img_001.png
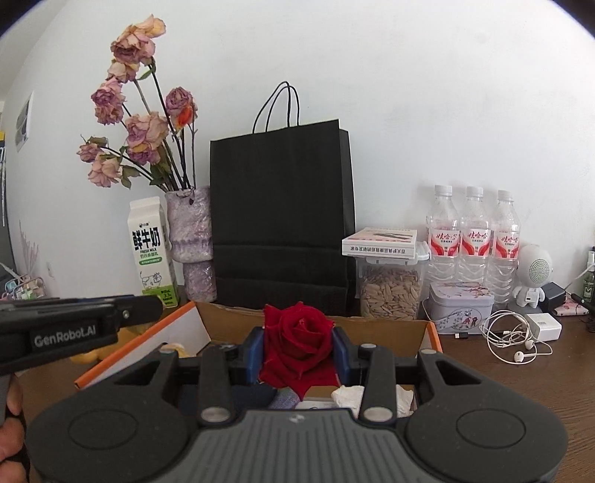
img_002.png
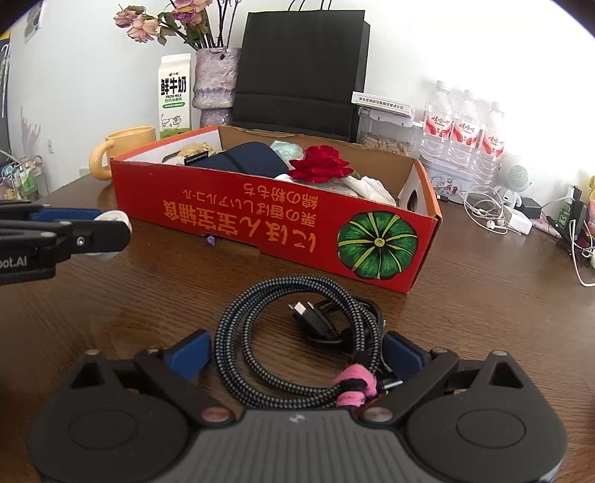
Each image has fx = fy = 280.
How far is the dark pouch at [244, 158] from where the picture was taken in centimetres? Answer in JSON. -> {"estimate_cm": 28.2}
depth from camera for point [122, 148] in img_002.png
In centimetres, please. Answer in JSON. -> {"estimate_cm": 35.6}
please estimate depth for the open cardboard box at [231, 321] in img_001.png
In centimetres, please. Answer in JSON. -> {"estimate_cm": 37.9}
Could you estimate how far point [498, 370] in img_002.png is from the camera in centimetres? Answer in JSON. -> {"estimate_cm": 7.1}
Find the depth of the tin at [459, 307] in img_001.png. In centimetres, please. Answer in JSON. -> {"estimate_cm": 36.8}
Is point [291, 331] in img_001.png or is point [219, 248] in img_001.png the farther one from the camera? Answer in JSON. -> {"estimate": "point [219, 248] in img_001.png"}
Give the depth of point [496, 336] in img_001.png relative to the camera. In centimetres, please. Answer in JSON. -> {"estimate_cm": 34.0}
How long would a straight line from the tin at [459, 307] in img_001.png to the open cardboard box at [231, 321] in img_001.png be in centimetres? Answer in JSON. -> {"estimate_cm": 34.2}
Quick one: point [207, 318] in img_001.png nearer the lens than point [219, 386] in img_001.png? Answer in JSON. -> {"estimate": false}
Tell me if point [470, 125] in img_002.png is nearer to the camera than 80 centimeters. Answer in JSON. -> {"estimate": true}
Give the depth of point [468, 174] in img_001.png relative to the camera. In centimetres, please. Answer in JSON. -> {"estimate_cm": 42.2}
